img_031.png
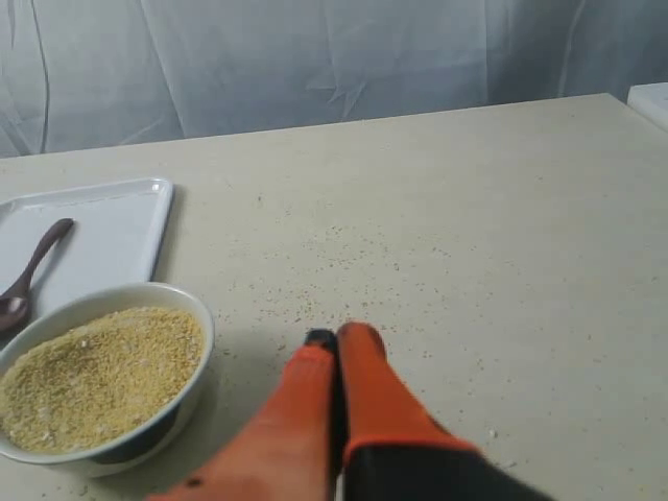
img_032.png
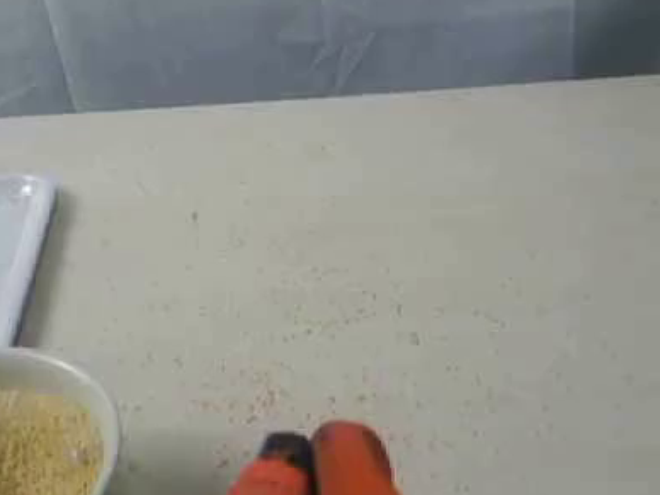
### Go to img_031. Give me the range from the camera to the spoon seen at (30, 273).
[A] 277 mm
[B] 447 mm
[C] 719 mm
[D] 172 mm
B

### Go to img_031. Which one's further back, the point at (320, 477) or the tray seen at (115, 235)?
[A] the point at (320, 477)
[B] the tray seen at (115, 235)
B

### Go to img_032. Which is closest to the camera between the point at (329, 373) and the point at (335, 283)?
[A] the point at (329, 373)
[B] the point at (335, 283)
A

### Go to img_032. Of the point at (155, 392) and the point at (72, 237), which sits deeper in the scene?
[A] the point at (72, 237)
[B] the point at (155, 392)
A

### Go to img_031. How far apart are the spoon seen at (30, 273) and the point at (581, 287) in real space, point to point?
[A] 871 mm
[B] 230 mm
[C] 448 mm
C

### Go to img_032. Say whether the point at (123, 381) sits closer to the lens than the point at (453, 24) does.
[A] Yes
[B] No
A

